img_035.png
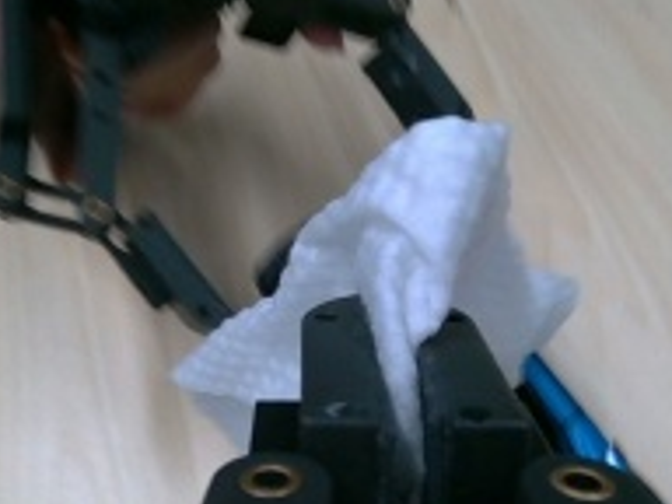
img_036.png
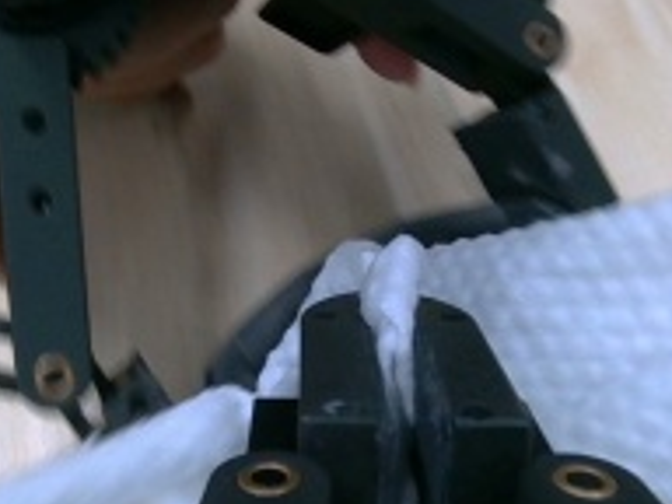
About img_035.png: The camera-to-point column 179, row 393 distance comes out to 9.4 in.
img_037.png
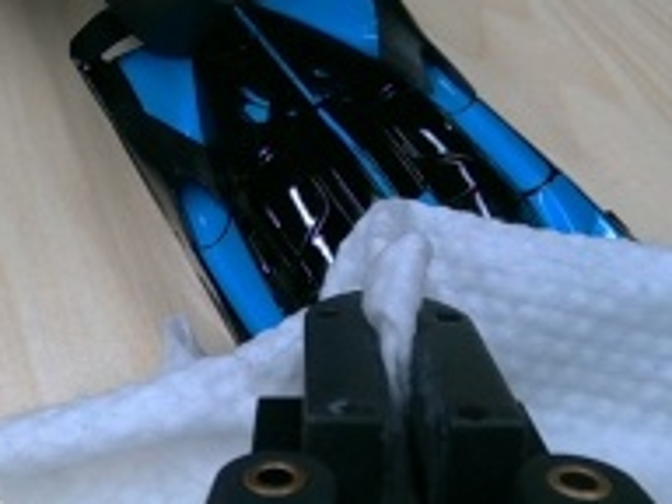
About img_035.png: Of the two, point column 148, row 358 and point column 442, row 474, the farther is point column 148, row 358.
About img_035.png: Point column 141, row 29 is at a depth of 7.9 in.
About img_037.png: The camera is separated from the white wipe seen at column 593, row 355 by 3.7 in.
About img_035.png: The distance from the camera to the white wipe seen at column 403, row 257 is 3.8 in.
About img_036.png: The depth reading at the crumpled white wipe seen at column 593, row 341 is 3.4 in.
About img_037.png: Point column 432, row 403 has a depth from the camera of 3.0 in.
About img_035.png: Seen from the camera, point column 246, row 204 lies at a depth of 11.2 in.
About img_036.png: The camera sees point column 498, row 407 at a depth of 2.7 in.
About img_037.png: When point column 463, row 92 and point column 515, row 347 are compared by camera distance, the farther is point column 463, row 92.
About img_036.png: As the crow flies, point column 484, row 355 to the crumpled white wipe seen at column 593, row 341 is 0.6 in.
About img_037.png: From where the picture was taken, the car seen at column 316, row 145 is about 5.7 in away.
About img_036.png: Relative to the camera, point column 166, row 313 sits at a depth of 6.2 in.
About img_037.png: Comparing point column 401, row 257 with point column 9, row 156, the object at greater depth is point column 9, row 156.
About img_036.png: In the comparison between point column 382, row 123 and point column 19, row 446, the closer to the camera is point column 19, row 446.
